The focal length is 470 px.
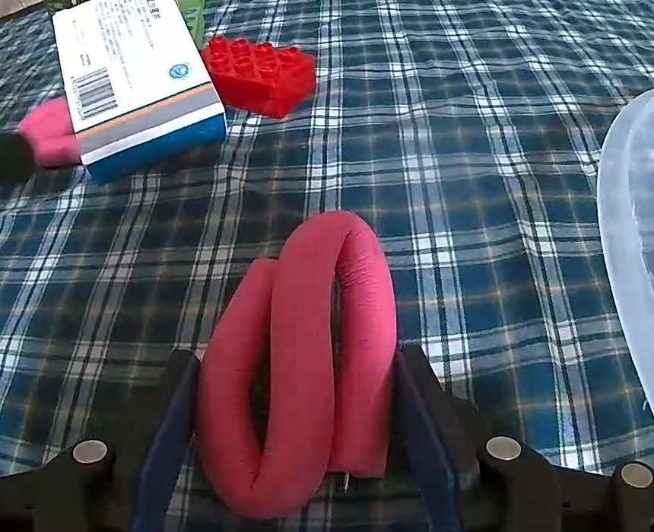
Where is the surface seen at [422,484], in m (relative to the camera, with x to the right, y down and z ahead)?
(0.021, 0.046, 0.091)

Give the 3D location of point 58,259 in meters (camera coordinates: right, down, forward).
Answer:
(-0.109, -0.001, 0.168)

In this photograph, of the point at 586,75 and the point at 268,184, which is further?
the point at 586,75

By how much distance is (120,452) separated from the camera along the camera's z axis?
0.07 meters

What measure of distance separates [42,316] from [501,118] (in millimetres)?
207

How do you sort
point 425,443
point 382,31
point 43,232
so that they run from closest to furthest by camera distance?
point 425,443, point 43,232, point 382,31

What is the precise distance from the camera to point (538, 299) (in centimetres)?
13.8

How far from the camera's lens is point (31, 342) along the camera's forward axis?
145mm

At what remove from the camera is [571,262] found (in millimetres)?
145

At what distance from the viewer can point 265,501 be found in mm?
95

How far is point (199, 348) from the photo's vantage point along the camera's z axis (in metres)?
0.14

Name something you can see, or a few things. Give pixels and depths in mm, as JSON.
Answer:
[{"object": "folded red foam roller", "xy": [313, 358], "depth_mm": 105}, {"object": "red brick", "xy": [260, 76], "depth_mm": 200}]

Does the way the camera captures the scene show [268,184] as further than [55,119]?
No

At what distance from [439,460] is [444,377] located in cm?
4.8

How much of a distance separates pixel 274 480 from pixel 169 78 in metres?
0.16

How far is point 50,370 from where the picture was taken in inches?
5.44

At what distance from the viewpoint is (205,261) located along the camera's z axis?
0.528 feet

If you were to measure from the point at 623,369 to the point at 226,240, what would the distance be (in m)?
0.14
